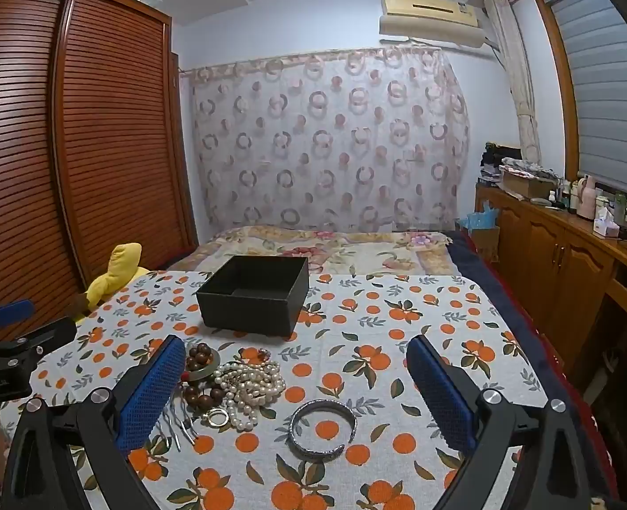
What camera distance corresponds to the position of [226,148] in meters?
2.123

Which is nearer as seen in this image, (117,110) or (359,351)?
(359,351)

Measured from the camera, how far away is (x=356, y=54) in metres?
1.725

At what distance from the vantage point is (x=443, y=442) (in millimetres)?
177

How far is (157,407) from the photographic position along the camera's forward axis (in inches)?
2.96

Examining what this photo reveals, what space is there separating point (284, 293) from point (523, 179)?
1691mm

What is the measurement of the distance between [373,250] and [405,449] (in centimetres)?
119.1

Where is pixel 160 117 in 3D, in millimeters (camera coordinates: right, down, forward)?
(-763, -709, 1101)

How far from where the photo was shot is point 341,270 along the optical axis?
114.4cm

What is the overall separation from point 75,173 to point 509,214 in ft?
7.538

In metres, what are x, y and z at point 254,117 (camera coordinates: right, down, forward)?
(-0.466, -1.134, 2.009)

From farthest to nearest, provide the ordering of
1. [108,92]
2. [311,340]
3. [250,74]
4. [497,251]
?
[250,74] → [497,251] → [108,92] → [311,340]

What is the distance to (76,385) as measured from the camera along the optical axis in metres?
0.220

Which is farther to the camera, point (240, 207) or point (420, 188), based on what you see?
point (240, 207)

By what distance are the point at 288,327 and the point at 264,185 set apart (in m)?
2.039

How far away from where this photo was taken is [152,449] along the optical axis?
6.70 inches

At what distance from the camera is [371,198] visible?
2.153 m

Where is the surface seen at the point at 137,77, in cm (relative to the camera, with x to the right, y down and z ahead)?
(-79.5, -83.7, 86.2)

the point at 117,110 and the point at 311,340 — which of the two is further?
the point at 117,110

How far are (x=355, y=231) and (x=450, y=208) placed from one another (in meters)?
0.840

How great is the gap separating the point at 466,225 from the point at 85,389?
6.789 feet

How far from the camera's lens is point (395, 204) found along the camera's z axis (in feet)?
7.028

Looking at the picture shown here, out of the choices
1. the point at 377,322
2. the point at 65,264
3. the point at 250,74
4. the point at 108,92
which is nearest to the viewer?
the point at 377,322
